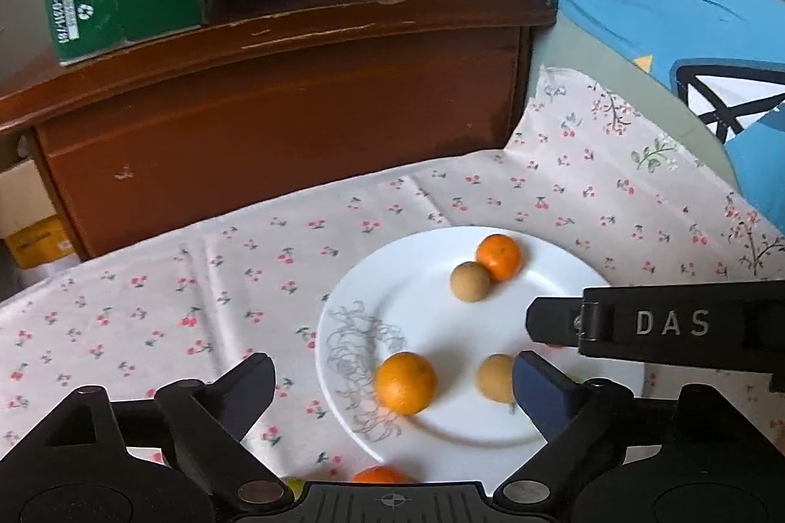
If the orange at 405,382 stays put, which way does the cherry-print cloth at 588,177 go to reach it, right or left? left
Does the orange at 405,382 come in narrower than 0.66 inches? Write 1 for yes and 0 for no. 0
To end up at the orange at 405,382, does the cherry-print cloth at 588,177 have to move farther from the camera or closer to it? closer
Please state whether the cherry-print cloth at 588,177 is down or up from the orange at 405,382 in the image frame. up
